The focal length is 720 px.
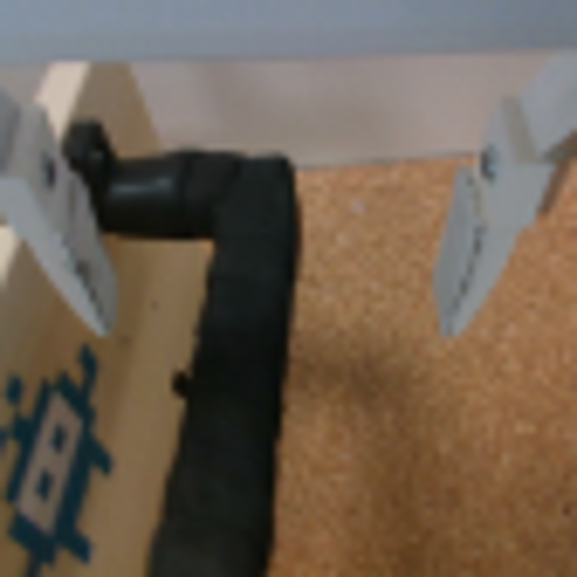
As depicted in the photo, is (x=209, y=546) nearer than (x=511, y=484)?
Yes

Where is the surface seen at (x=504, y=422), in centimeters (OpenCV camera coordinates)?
(10.1, 6.4, 35.1)

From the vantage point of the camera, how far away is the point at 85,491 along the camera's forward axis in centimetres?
25.8

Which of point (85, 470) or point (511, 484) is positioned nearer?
point (85, 470)

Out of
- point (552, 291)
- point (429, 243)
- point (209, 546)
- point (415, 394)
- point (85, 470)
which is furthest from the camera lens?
point (429, 243)

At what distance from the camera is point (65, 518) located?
0.244m

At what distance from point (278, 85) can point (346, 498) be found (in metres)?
0.243

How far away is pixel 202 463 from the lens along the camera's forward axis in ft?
0.606

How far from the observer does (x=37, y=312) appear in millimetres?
230

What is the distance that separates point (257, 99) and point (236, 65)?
2.7 centimetres

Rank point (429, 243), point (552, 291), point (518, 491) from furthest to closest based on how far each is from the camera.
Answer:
1. point (429, 243)
2. point (552, 291)
3. point (518, 491)

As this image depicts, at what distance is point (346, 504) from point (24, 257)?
0.632 ft

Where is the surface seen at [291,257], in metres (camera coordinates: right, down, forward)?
(-0.001, -0.010, 0.233)

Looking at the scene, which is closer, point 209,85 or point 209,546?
point 209,546

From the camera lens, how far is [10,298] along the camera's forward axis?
21.5cm

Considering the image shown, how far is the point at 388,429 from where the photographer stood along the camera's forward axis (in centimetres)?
35.8

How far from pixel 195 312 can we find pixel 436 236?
15.0 centimetres

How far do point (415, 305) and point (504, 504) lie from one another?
11.8 cm

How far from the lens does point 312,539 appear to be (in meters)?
0.331

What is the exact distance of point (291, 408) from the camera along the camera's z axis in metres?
0.374

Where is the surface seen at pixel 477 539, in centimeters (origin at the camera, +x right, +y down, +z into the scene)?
(8.0, 11.0, 32.0)

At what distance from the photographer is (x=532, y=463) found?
337 mm

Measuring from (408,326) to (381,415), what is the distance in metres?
0.056
